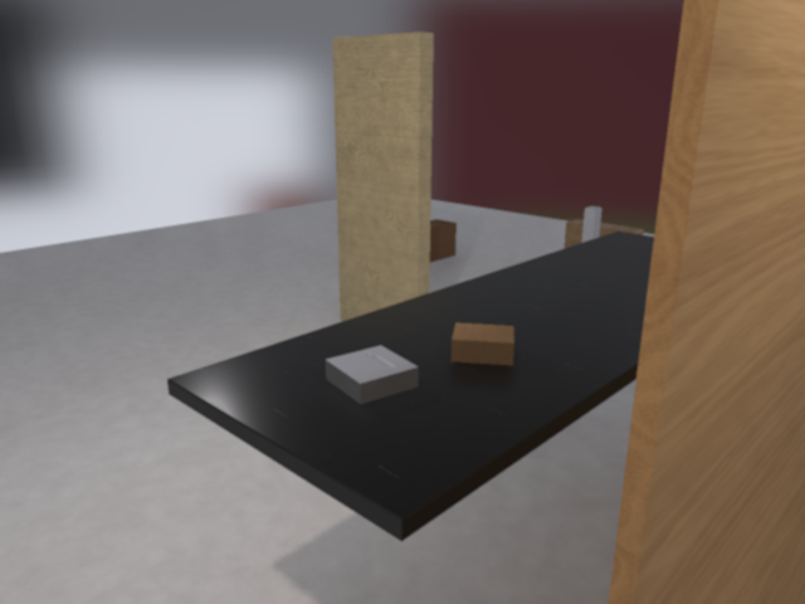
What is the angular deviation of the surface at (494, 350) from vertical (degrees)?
0°

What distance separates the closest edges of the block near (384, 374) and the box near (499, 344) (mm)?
103 mm

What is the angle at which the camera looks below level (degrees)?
18°

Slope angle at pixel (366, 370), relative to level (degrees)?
0°

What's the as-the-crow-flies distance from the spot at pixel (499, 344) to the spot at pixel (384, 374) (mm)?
220 mm

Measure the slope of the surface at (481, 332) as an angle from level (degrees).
0°

